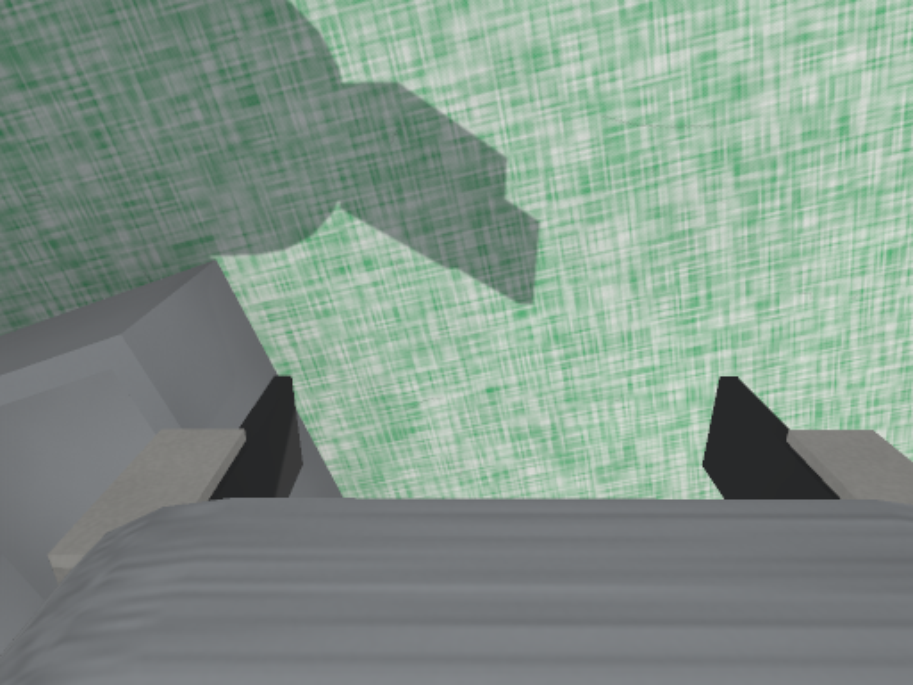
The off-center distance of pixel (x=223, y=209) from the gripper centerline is 68 millimeters left.
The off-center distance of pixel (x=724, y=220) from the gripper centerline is 58 millimeters right.
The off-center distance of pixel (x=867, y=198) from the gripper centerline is 94 millimeters right.
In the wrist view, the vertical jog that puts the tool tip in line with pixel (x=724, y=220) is 33 millimeters up.
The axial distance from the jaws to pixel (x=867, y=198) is 44 millimeters.
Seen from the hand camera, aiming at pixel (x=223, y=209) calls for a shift up.
